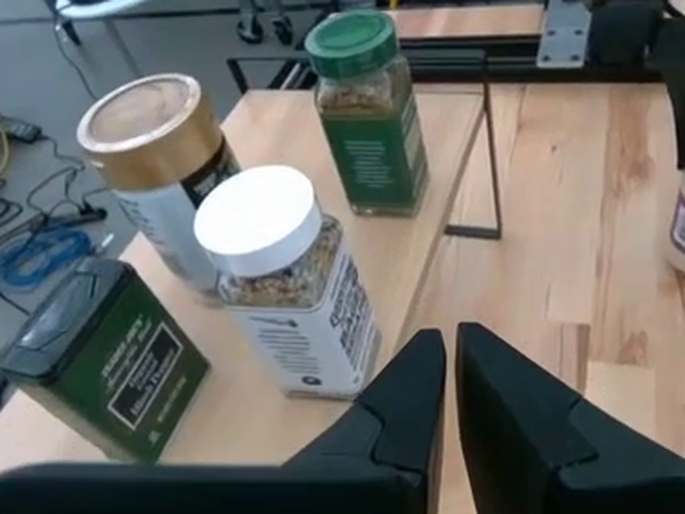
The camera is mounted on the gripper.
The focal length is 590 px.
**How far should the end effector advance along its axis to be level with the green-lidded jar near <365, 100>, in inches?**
7.9 inches

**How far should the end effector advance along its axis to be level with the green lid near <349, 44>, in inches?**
7.7 inches

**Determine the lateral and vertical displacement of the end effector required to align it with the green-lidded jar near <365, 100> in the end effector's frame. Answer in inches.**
left: 1.0 inches, then up: 1.2 inches

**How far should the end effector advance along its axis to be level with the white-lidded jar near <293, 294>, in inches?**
3.9 inches

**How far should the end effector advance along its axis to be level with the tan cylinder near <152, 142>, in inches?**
5.9 inches

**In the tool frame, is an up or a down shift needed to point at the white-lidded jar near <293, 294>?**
down

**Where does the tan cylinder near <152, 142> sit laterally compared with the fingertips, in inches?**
left: 4.5 inches

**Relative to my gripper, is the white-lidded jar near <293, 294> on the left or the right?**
left

